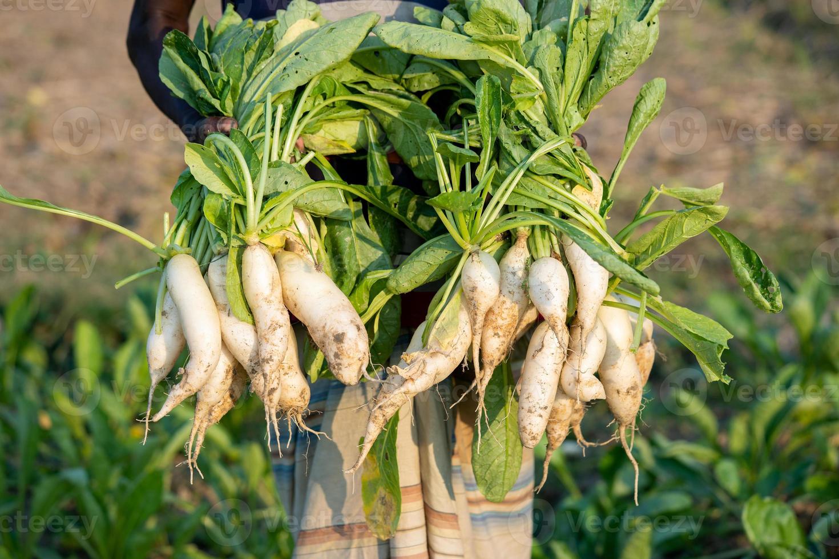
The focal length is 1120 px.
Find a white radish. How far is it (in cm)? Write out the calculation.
Location: (621, 374)
Opposite edges: (612, 307), (636, 503)
Apparent span = √((636 − 612)² + (503 − 307)²) = 197 px
Real span ≈ 24.5 cm
Depth = focal length × real span / apparent span = 1120 × 24.5 / 197 = 139.3 cm
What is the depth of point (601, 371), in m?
1.405
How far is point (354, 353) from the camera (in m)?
1.306
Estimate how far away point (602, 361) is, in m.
1.402
